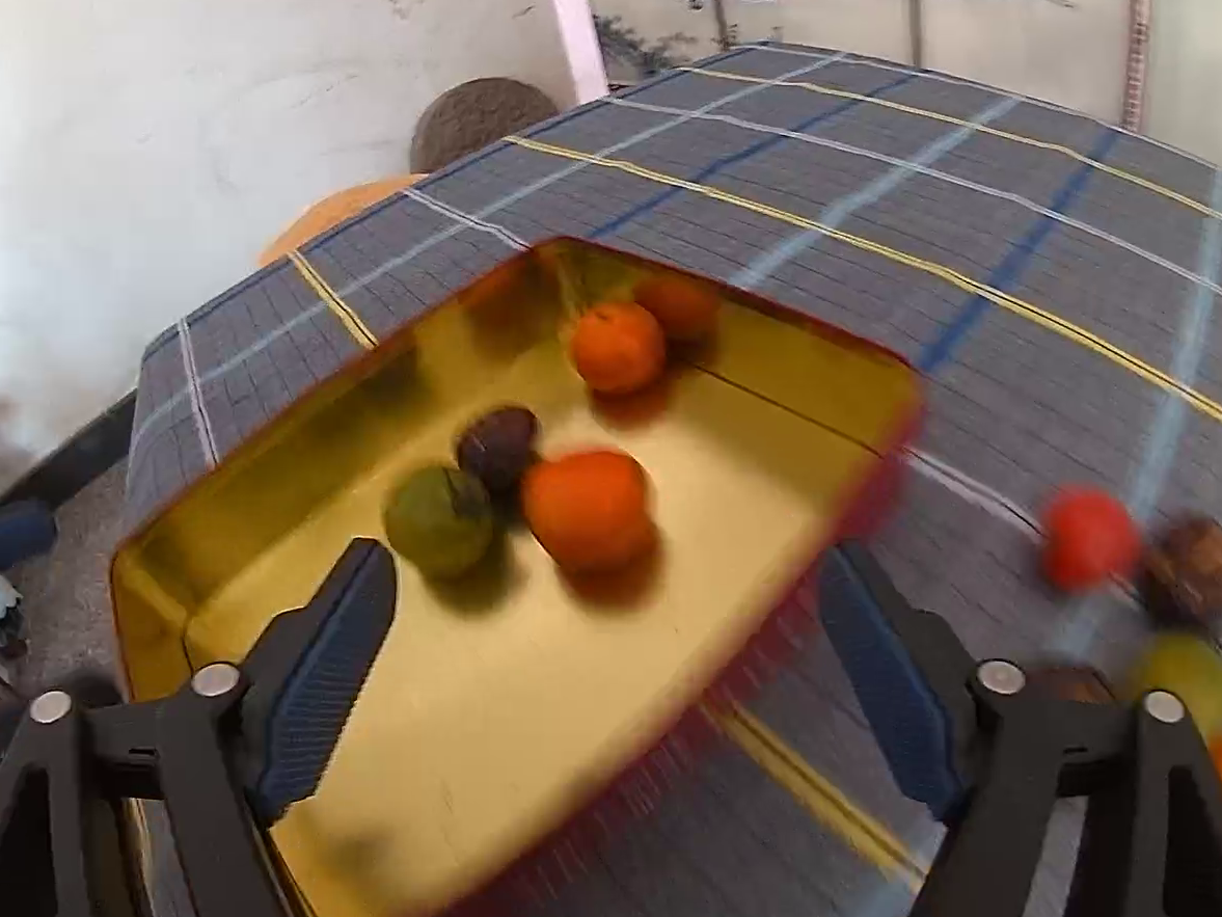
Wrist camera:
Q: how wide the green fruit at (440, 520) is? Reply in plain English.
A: Close to 36 millimeters.
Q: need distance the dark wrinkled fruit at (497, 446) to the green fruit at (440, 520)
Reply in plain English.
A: approx 35 millimeters
